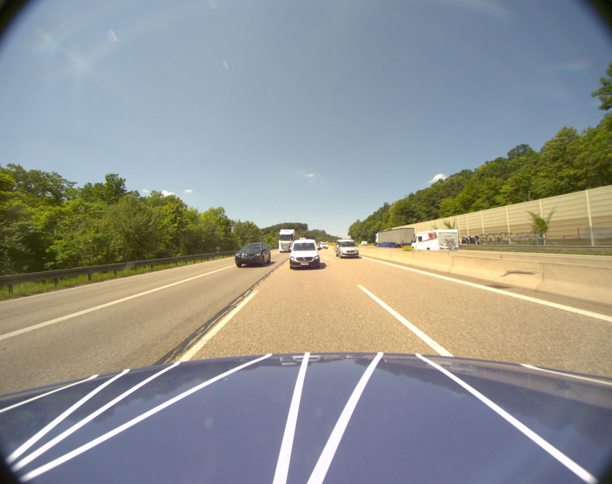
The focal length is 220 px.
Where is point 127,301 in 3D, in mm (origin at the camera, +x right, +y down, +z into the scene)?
(-5607, 1868, 6812)

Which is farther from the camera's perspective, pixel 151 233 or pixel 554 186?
pixel 554 186

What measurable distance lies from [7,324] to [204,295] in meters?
4.16

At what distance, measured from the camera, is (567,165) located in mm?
24864

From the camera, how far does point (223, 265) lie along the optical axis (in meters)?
17.2

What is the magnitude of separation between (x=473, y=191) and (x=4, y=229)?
68541 millimetres

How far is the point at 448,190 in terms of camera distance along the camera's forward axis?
69.7m

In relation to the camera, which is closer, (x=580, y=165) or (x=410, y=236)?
(x=580, y=165)

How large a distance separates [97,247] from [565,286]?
98.5ft

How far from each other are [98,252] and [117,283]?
11.7 meters

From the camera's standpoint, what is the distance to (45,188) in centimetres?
3425

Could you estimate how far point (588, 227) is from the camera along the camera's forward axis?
20.2 m

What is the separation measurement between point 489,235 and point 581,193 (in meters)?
11.2

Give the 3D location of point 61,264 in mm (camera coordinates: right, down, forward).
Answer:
(-17711, 1665, 15753)

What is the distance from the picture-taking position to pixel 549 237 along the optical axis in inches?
927

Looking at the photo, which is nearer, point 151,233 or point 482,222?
point 151,233

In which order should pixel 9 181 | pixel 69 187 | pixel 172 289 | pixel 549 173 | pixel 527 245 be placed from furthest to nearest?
1. pixel 69 187
2. pixel 549 173
3. pixel 527 245
4. pixel 9 181
5. pixel 172 289

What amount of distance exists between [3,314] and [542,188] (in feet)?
138

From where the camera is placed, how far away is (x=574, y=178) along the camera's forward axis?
24969 millimetres

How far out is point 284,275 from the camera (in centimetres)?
1139

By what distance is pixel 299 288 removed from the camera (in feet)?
26.1

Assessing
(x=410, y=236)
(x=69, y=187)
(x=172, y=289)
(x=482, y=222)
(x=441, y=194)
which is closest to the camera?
(x=172, y=289)

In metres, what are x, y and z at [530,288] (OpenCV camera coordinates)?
(6.28, 1.29, 5.98)
